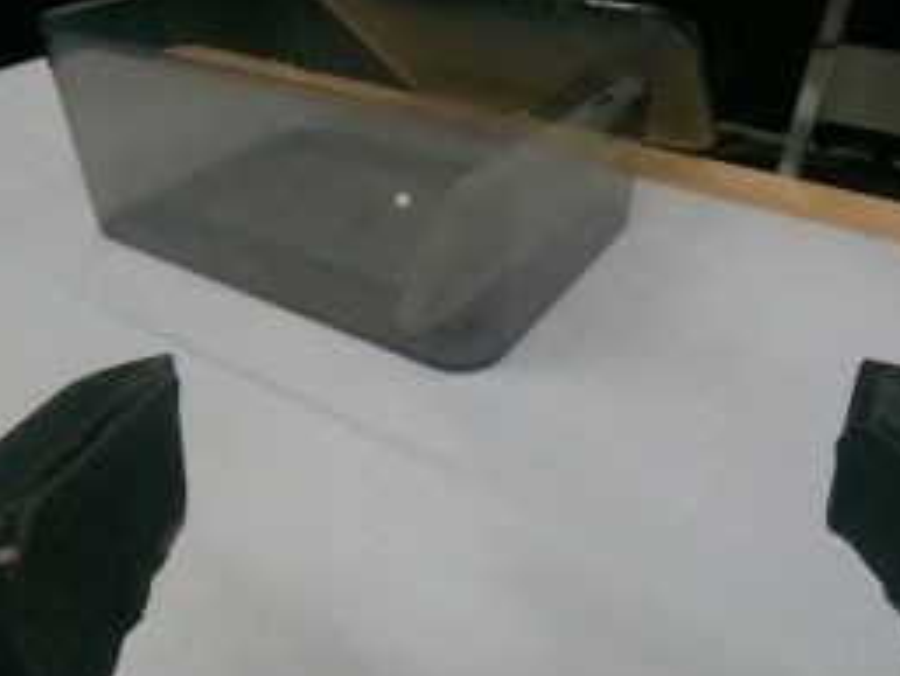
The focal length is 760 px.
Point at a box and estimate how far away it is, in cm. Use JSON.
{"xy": [362, 127], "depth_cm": 24.5}
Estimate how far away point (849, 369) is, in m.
0.289
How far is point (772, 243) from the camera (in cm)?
36.8
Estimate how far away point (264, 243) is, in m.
0.302
